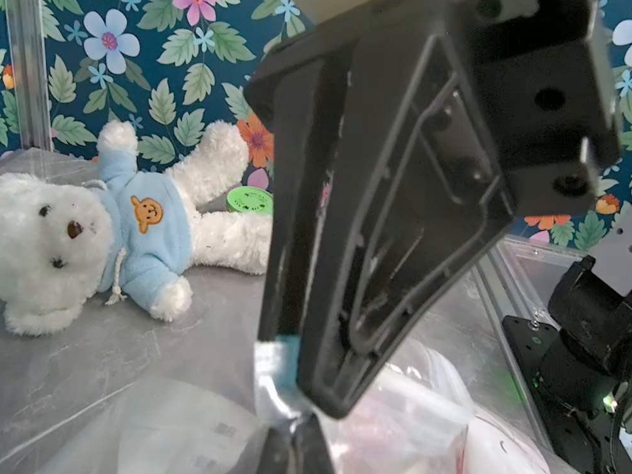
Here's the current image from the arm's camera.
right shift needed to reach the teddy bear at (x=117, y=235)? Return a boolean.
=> false
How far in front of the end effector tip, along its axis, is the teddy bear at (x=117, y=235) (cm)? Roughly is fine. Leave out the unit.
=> 30
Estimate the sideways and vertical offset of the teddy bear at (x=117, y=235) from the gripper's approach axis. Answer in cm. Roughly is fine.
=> 18 to the left, 14 down
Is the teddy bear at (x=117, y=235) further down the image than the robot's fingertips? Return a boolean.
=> false
